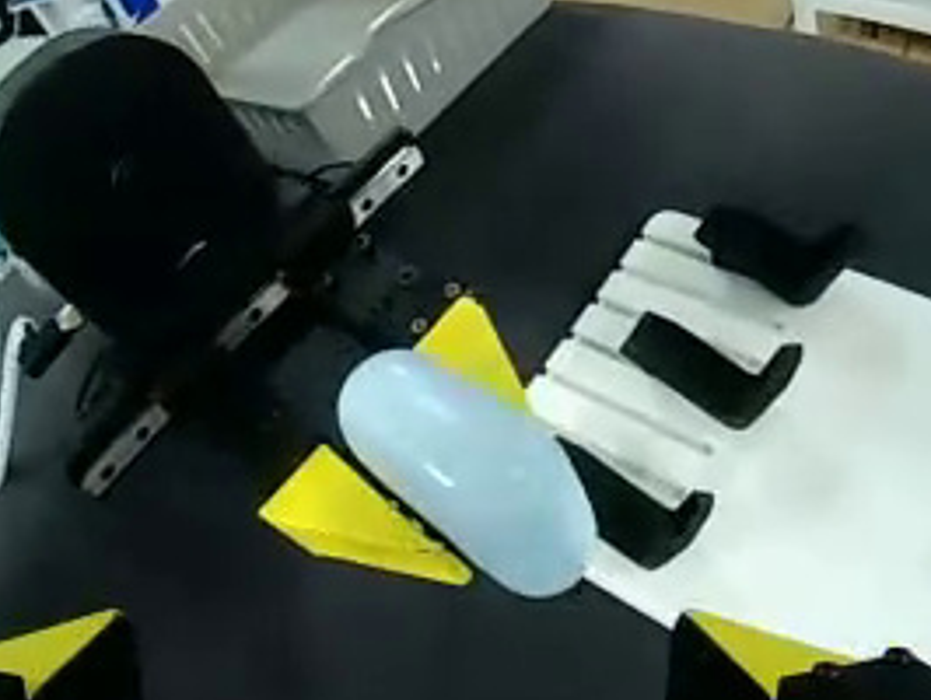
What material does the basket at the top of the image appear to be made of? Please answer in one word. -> Plastic
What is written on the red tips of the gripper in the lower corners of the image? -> The tips are yellow, with no visible writing.
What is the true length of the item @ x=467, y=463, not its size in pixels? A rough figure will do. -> About 0.06m
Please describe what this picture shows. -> A smooth, pale blue rounded object is held between the yellow fingers of a black robotic gripper above a dark surface, beside a white ridged item with black hook-shaped pieces and near a grey basket.
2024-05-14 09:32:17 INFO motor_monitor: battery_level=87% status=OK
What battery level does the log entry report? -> 87%
